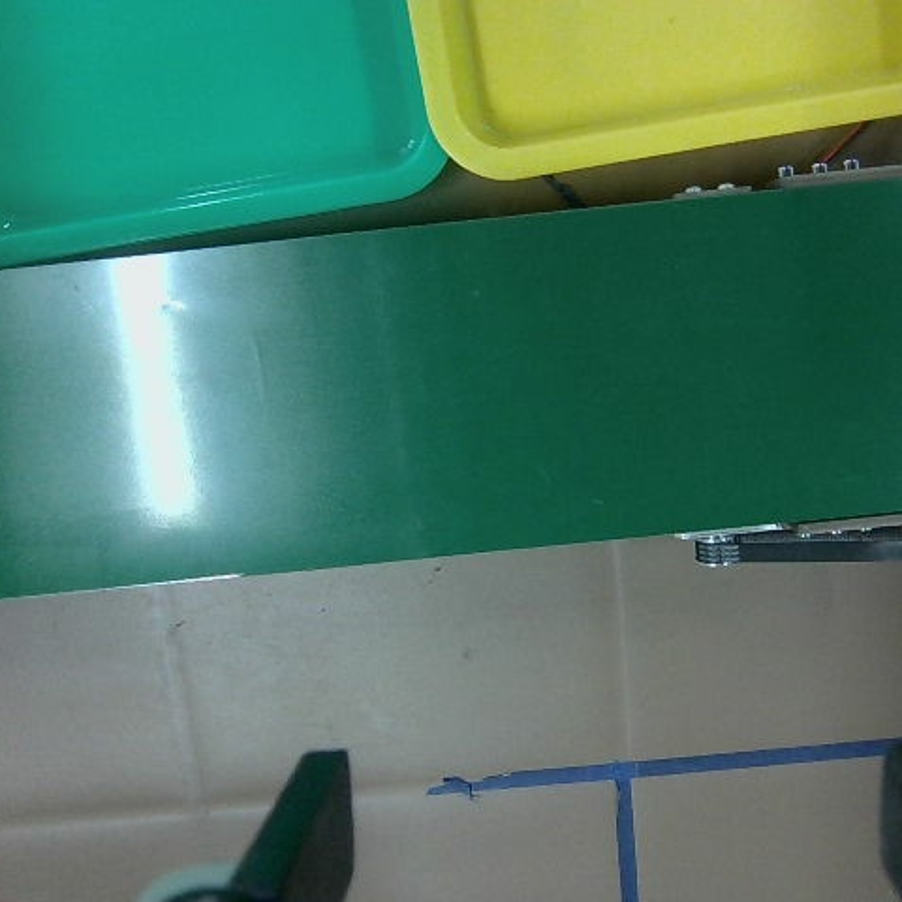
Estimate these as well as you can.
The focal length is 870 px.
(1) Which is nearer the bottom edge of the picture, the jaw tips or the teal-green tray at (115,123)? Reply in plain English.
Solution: The jaw tips are closer to the bottom edge than the teal-green tray at (115,123).
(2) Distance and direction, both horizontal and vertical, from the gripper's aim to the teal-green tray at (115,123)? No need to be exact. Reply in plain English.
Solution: 9 inches left and 8 inches up.
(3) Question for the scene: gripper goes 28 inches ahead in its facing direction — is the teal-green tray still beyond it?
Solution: no
